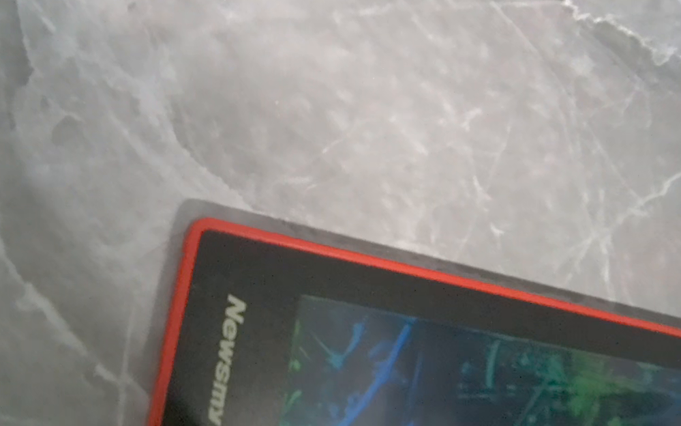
Operator: How far does pixel <200, 99> lie from the point of view of this shot?
1. 0.098 meters
2. 0.405 meters
3. 0.157 meters
4. 0.253 meters
Robot: 1
Operator: Is pixel <527, 355> at a shallower depth than pixel <305, 321>?
1. Yes
2. No
Robot: 2
Operator: Determine whether pixel <96, 282> is positioned at a distance of less than 0.2 meters from the camera.
1. Yes
2. No
Robot: 1
Operator: Find the distance between pixel <257, 346> and the camera.
1. 0.096 meters
2. 0.203 meters
3. 0.046 meters
Robot: 1
